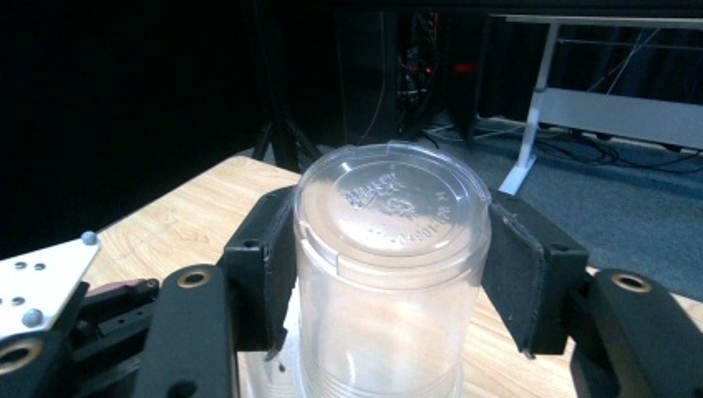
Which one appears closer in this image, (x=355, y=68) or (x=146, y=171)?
(x=146, y=171)

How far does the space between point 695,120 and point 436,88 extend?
1.09m

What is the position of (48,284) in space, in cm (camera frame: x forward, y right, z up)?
(15.8, -13.4, -3.8)

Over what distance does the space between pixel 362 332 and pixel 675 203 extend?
1868 mm

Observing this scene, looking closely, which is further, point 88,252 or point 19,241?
point 19,241

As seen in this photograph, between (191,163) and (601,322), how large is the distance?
53.16 inches

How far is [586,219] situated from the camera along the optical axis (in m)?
1.38

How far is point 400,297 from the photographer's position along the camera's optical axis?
7.9 centimetres

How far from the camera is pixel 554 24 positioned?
4.215 feet

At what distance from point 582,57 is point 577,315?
2.00 m

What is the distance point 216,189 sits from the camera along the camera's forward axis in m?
0.60

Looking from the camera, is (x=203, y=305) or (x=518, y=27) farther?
(x=518, y=27)

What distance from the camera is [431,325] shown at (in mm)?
85

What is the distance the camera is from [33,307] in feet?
0.49

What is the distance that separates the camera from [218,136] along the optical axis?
1343 millimetres

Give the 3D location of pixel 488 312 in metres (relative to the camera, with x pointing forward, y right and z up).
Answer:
(0.375, 0.143, -0.119)

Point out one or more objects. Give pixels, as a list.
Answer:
- clear cup [390,249]

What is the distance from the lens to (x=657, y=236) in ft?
4.22
